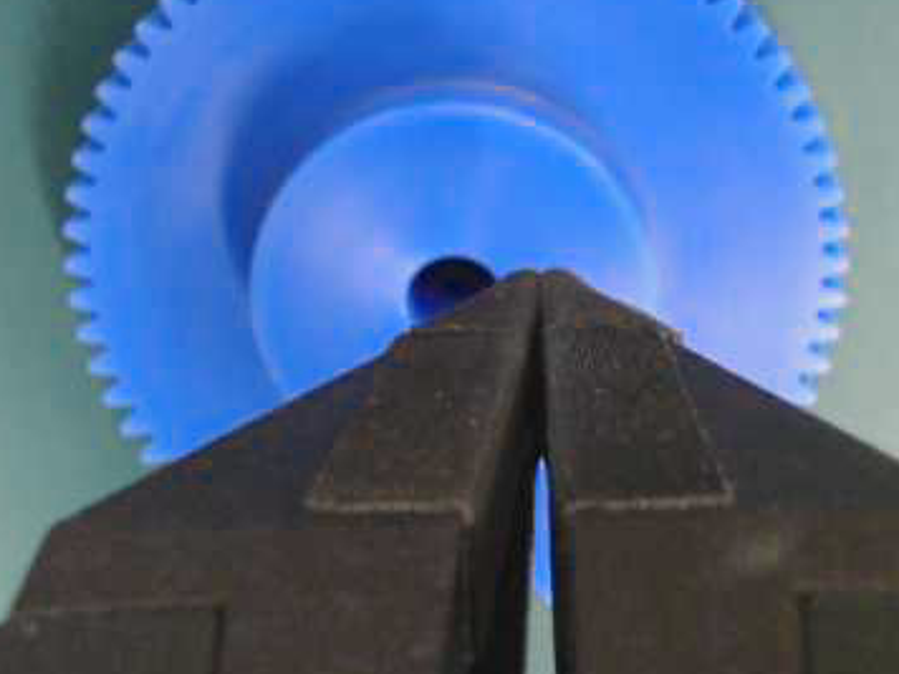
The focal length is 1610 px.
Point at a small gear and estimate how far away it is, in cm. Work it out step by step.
Location: (453, 122)
Edges: (71, 187), (817, 114)
Span in pixels = √((817 − 71)² + (187 − 114)²) = 750 px
Physical span ≈ 9.9 cm
Distance from the camera = focal length × physical span / span in pixels = 1610 × 9.9 / 750 = 21.3 cm
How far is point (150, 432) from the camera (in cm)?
22.4
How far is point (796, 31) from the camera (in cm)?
22.0
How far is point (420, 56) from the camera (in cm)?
20.6
